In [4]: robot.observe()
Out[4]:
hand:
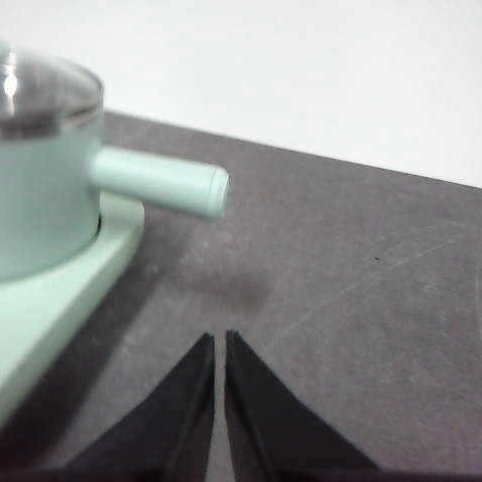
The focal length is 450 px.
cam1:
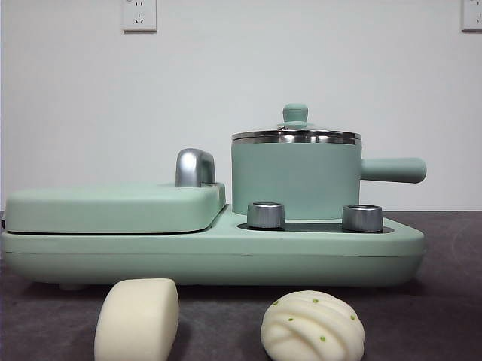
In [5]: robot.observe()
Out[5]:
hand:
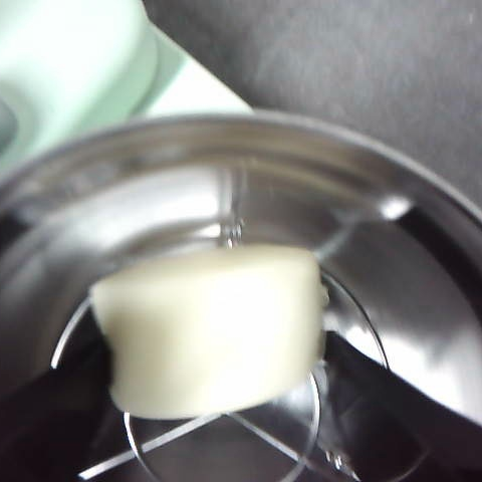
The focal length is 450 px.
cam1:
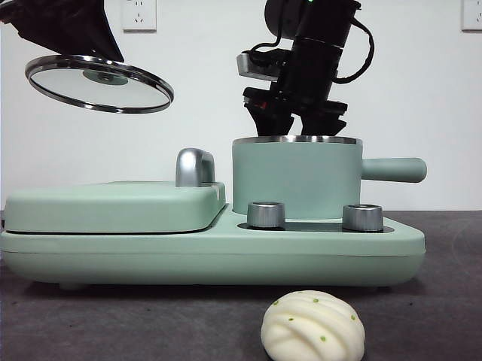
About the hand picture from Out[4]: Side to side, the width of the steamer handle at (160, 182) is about 3.0 cm.
